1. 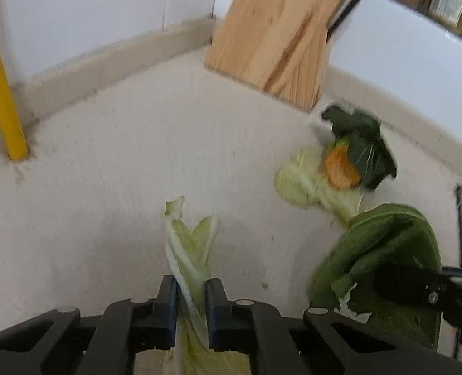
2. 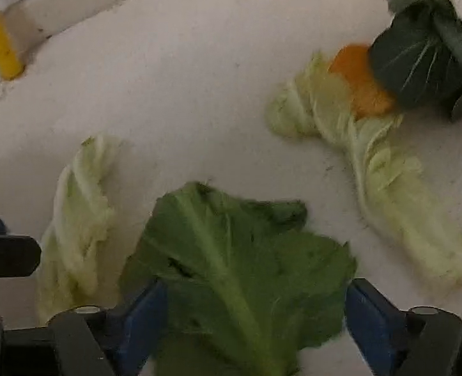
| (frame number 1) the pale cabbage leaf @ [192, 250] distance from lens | 15.4 cm |
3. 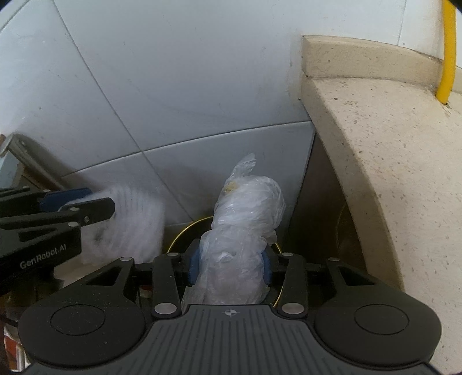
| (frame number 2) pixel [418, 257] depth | 18.7 cm |
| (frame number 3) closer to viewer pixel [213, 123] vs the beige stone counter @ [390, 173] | the beige stone counter @ [390, 173] |
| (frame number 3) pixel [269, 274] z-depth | 9.4 cm |
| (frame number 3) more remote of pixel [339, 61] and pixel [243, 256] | pixel [339, 61] |
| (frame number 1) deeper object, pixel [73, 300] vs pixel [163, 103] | pixel [163, 103] |
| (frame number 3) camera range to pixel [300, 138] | 26.9 cm |
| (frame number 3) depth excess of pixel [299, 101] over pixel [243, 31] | 7.2 cm |
